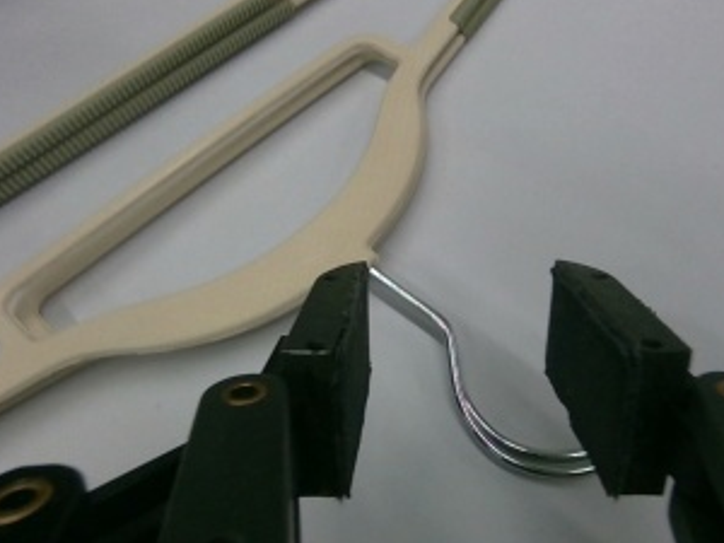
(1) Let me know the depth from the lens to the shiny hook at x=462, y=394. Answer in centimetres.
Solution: 12.4 centimetres
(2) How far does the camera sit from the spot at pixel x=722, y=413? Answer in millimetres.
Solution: 58 millimetres
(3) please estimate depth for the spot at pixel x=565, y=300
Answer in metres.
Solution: 0.087 metres
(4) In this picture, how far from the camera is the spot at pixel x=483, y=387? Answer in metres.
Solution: 0.125 metres
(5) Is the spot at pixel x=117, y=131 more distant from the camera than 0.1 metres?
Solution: yes
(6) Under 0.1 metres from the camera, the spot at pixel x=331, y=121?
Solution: no
